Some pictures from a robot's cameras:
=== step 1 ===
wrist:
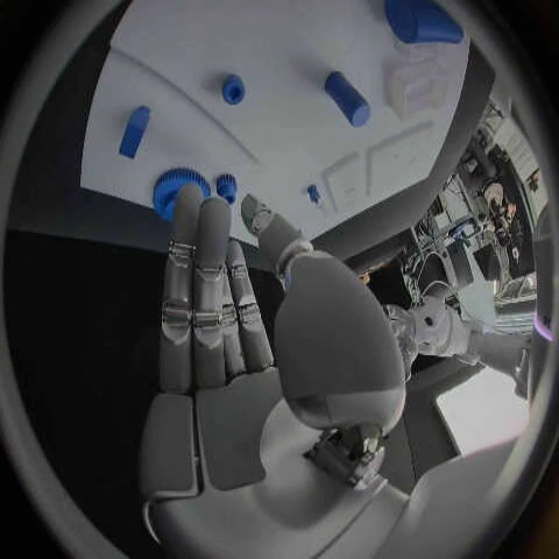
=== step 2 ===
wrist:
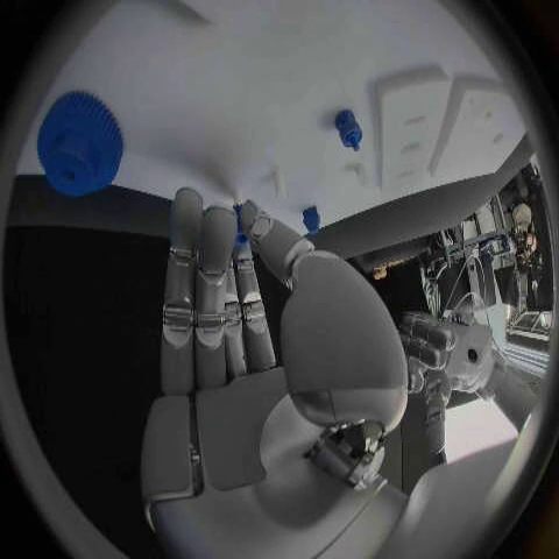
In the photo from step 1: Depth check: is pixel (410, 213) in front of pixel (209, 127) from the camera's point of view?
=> no
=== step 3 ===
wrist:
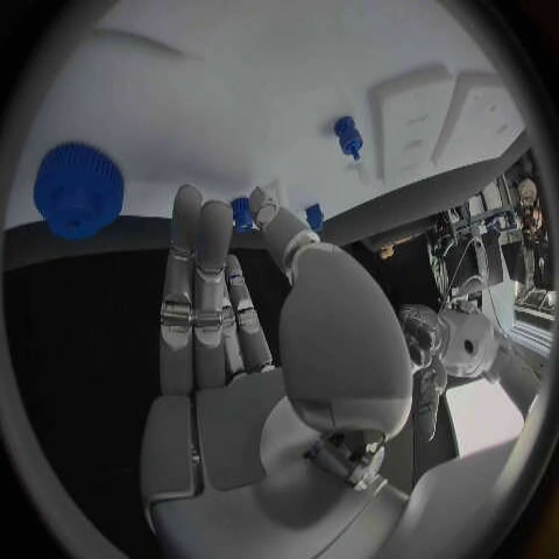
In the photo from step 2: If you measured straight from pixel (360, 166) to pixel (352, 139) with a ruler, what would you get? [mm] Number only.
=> 55
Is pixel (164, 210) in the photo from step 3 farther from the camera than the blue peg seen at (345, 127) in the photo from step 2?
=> yes
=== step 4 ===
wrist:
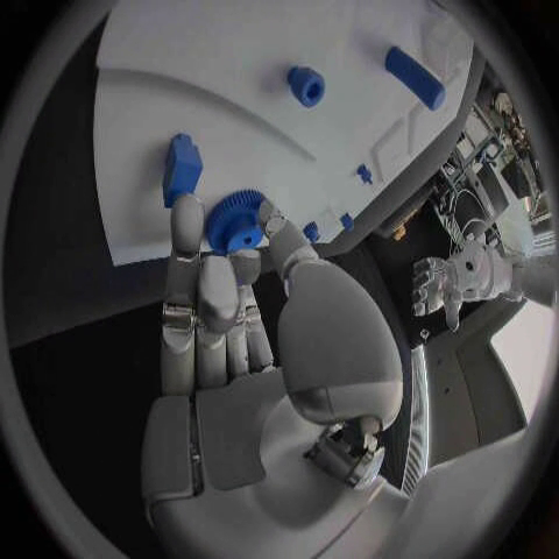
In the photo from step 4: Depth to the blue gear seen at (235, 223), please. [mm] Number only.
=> 119
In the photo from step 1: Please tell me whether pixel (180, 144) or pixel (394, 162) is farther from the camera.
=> pixel (394, 162)
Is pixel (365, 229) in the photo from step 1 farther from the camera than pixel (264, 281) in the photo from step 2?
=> no
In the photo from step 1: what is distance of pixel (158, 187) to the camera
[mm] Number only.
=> 112
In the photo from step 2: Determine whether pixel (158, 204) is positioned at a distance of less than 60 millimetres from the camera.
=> no
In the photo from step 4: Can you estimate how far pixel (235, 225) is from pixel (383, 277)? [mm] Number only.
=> 2963
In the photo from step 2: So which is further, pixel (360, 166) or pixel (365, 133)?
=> pixel (360, 166)
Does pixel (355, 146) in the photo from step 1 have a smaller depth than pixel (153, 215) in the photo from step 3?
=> no
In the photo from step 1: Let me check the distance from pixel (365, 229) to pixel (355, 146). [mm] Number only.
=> 320
